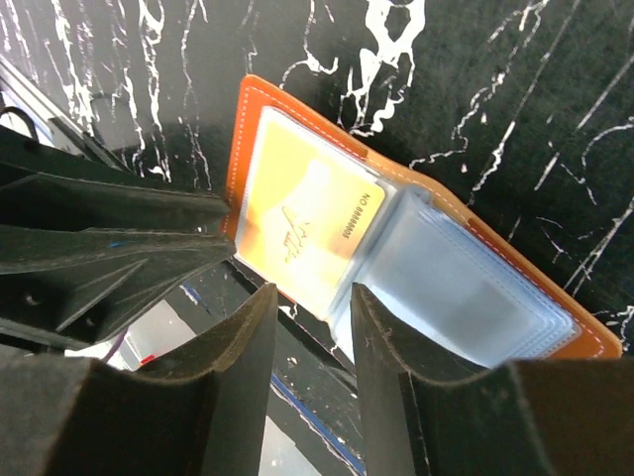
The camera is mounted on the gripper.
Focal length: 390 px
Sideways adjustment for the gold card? Just about 0.1cm to the left.
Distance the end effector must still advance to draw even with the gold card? It's 3.4cm.
